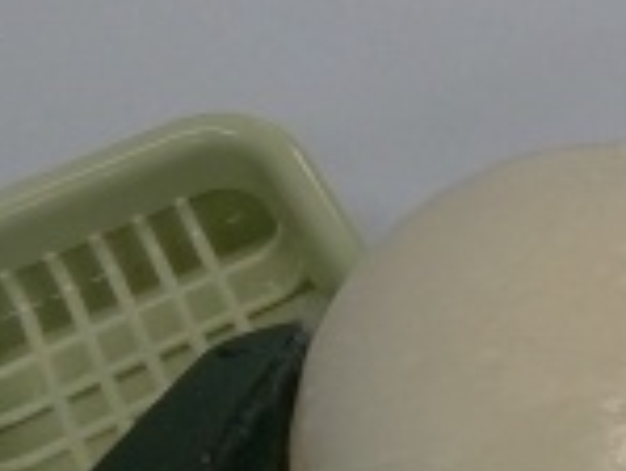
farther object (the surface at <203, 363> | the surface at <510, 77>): The surface at <510, 77>
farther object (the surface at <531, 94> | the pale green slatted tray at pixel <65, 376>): The surface at <531, 94>
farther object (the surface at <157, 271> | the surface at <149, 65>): The surface at <149, 65>
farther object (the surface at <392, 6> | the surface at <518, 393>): The surface at <392, 6>
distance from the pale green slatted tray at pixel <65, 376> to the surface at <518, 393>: 12.5 cm
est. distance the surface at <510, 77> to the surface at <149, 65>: 9.0 cm
